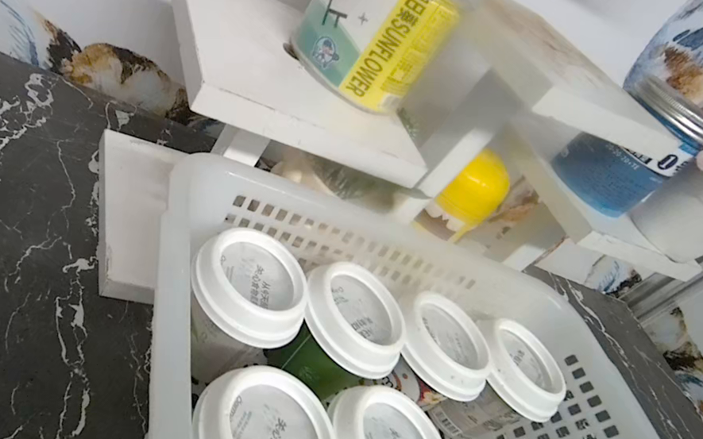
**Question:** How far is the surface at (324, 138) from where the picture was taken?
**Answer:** 293 mm

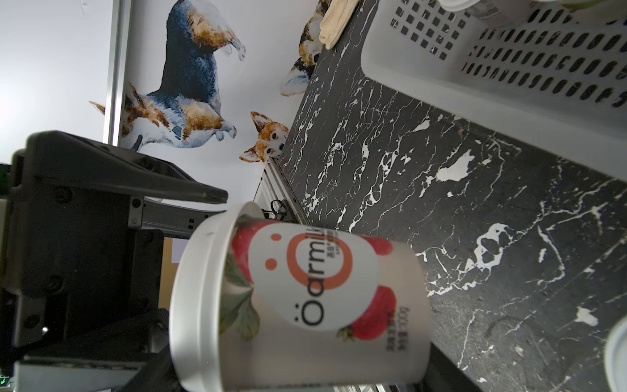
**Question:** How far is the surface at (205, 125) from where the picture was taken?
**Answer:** 674 mm

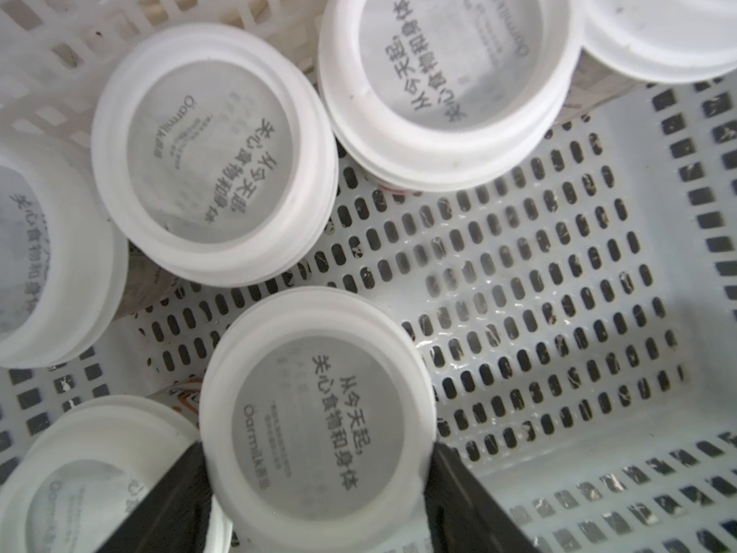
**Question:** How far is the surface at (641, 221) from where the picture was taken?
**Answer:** 178 mm

